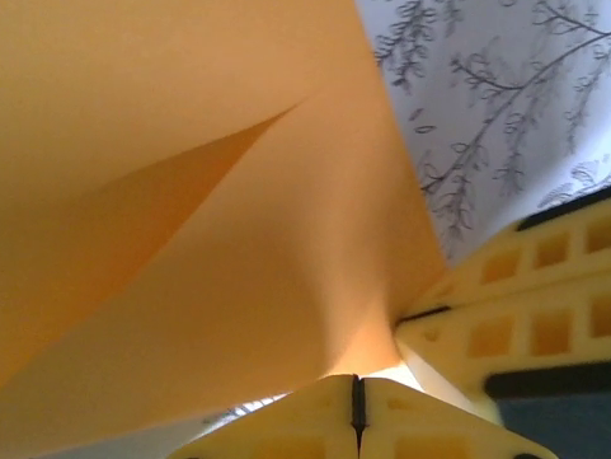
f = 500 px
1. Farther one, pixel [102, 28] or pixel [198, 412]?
Pixel [198, 412].
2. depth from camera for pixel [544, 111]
Approximately 13.0 cm.
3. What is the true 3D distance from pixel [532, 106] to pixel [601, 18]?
Approximately 3.8 cm.
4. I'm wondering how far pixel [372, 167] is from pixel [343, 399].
Approximately 4.5 cm.
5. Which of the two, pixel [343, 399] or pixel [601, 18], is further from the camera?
Pixel [601, 18].
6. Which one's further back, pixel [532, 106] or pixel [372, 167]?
Pixel [532, 106].
